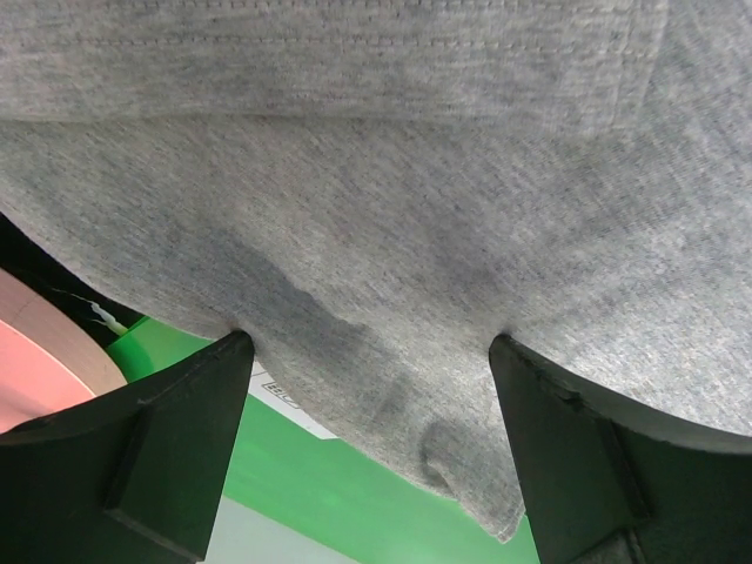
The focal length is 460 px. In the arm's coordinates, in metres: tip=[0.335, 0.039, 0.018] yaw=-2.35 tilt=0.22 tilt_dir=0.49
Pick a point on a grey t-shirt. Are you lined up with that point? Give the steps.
Grey t-shirt: pixel (371, 185)
Going straight down, the gripper lands at: (376, 331)
Error right in the image ~ -0.002 m
Error up in the image ~ 0.057 m
Image right, in the arm's axes = (cos(yaw), sin(yaw)) = (cos(-2.35), sin(-2.35)) = (-0.703, -0.711)
Image up, in the arm's axes = (-sin(yaw), cos(yaw)) = (0.711, -0.703)
Move = error right * image right + error up * image up = -0.002 * (-0.703, -0.711) + 0.057 * (0.711, -0.703) = (0.042, -0.039) m
New position = tip + move = (0.335, 0.039) + (0.042, -0.039) = (0.377, 0.000) m
Distance to move = sqrt(0.042**2 + (-0.039)**2) = 0.057 m
Lined up (within 0.02 m)? 0.057 >= 0.02, so no
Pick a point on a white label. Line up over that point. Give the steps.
White label: pixel (264, 388)
Going straight down, the gripper lands at: (376, 331)
Error right in the image ~ -0.043 m
Error up in the image ~ -0.040 m
Image right, in the arm's axes = (cos(yaw), sin(yaw)) = (cos(-2.35), sin(-2.35)) = (-0.703, -0.711)
Image up, in the arm's axes = (-sin(yaw), cos(yaw)) = (0.711, -0.703)
Move = error right * image right + error up * image up = -0.043 * (-0.703, -0.711) + (-0.040) * (0.711, -0.703) = (0.002, 0.059) m
New position = tip + move = (0.335, 0.039) + (0.002, 0.059) = (0.337, 0.098) m
Distance to move = sqrt(0.002**2 + 0.059**2) = 0.059 m
Lined up before moving (within 0.02 m)? 0.059 >= 0.02, so no
